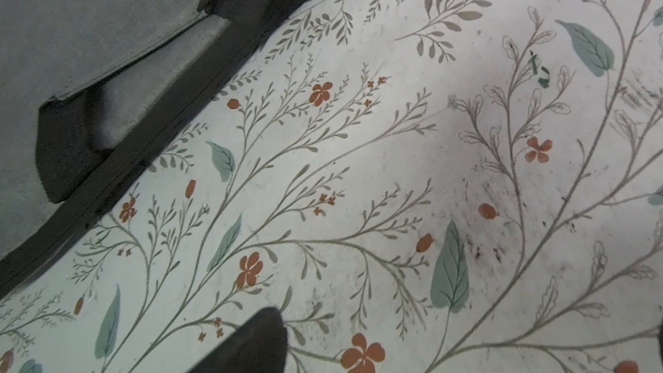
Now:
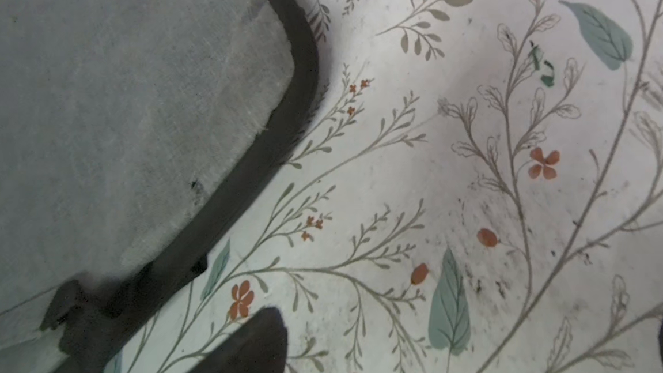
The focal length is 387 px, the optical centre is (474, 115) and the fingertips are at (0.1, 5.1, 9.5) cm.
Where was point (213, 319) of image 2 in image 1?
[219, 289]
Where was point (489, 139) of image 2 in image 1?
[492, 130]
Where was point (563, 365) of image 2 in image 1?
[550, 317]
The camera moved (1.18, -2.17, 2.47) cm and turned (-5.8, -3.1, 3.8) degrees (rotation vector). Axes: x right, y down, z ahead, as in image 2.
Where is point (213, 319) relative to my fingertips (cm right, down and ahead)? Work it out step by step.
In image 1: (219, 289)
Lens distortion: small
Corrected for the turn = (219, 289) rotated by (5.8, 3.1, -3.8) degrees = (267, 254)
Disparity in y = 254 - 319 = -65 px
Pixels from centre = 254 - 115 = 139 px
Depth = (focal length * move down - pixels from centre * move ahead) / disparity = (387 * (-2.17) - 139 * 2.47) / (-65) = (-839.79 - 343.33) / (-65) = -1183.12 / (-65) = 18.2 cm
Right of the camera ~ -12.3 cm
Down from the camera ~ 9.0 cm
From the fingertips = (right, down, depth) - fingertips = (-12.3, 9.0, 18.2) - (0.1, 5.1, 9.5) = (-12.4, 3.9, 8.7) cm
Between the fingers? no
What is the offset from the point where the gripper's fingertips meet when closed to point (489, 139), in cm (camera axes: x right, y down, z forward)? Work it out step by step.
In image 1: (492, 130)
Lens distortion: small
Corrected for the turn = (492, 130) rotated by (5.8, 3.1, -3.8) degrees = (513, 89)
Disparity in y = 89 - 139 = -50 px
Pixels from centre = 89 - 115 = -26 px
Depth = (focal length * move down - pixels from centre * move ahead) / disparity = (387 * (-2.17) - (-26) * 2.47) / (-50) = (-839.79 - (-64.22)) / (-50) = -775.57 / (-50) = 15.5 cm
Right of the camera = (x - centre x) * depth / focal length = (489 - 474) * 15.5 / 387 = 0.6 cm
Down from the camera = (y - centre y) * depth / focal length = (139 - 115) * 15.5 / 387 = 1.0 cm
From the fingertips = (right, down, depth) - fingertips = (0.6, 1.0, 15.5) - (0.1, 5.1, 9.5) = (0.5, -4.1, 6.0) cm
Between the fingers? no
